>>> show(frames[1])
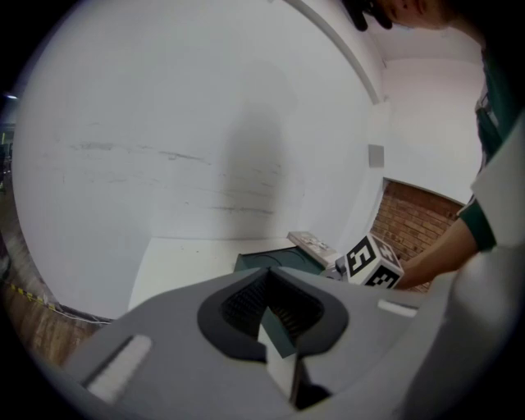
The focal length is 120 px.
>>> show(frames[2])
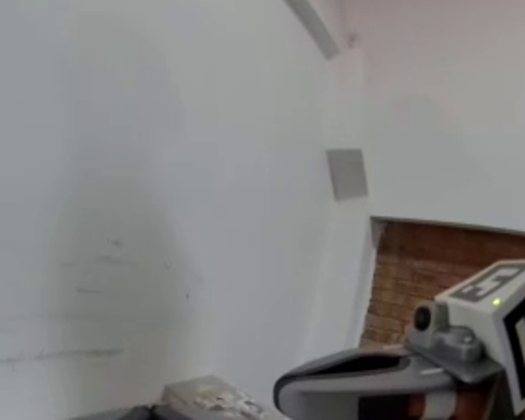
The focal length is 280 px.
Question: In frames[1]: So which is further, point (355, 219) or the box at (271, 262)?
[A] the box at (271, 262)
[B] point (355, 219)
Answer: B

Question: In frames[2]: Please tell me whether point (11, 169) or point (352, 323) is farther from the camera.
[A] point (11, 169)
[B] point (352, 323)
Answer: B

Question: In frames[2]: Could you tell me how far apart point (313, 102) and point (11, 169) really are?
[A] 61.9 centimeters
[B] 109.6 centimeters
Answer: B

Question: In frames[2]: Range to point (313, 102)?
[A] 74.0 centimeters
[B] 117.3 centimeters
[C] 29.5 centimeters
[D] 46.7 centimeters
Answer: B

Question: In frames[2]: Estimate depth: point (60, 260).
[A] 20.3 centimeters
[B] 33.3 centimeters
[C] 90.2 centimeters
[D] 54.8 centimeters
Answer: B

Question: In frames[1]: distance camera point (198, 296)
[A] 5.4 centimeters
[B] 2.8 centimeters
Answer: A

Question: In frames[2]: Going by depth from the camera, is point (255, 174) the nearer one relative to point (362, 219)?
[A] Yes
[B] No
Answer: A

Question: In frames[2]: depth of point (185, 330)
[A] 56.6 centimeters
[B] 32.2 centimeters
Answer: A

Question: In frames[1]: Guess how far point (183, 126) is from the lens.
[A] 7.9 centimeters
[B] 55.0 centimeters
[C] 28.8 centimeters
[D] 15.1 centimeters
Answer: C

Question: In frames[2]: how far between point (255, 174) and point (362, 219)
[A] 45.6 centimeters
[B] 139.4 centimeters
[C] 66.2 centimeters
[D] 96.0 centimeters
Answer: C

